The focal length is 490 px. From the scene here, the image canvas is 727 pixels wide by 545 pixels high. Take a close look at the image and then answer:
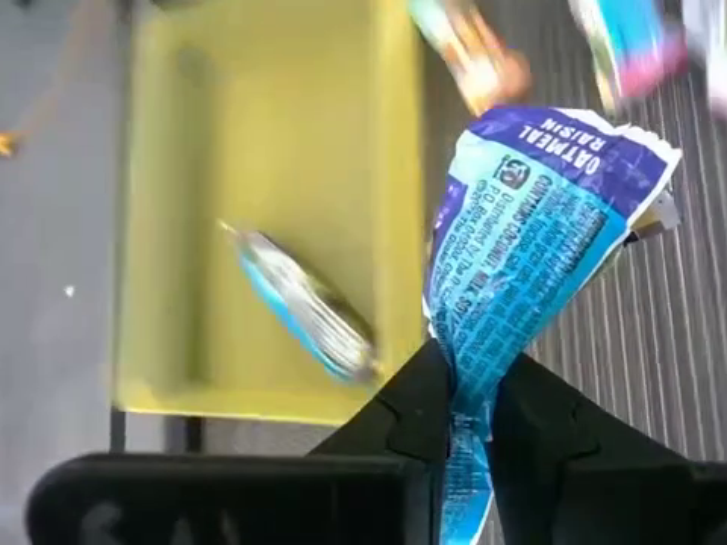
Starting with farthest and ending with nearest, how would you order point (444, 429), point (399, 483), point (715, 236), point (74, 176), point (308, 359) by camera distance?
1. point (74, 176)
2. point (308, 359)
3. point (715, 236)
4. point (444, 429)
5. point (399, 483)

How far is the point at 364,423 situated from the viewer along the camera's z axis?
0.067 metres

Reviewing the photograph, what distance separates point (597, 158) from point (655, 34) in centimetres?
22.2

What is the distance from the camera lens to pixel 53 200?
2150 millimetres

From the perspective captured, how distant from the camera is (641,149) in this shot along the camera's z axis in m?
0.077

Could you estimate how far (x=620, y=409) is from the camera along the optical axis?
0.749ft

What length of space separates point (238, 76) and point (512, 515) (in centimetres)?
37.2

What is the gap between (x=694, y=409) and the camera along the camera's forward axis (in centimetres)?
21.4

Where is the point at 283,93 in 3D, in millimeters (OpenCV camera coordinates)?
(-57, -130, 362)

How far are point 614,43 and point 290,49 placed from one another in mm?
209

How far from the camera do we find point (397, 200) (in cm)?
26.6

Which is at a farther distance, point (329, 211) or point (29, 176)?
point (29, 176)

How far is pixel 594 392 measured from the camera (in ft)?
0.770

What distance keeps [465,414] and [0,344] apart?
102.12 inches

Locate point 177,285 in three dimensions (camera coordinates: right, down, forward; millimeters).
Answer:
(-128, 9, 350)

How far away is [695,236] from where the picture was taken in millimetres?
226

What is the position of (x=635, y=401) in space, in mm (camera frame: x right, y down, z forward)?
(131, 63, 226)

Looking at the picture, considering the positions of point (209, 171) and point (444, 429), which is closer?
point (444, 429)

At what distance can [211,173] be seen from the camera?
376mm

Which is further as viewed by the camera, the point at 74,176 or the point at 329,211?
the point at 74,176

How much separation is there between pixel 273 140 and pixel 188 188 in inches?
2.81

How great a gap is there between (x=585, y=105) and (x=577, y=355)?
136mm

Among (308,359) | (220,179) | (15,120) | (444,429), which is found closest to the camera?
(444,429)
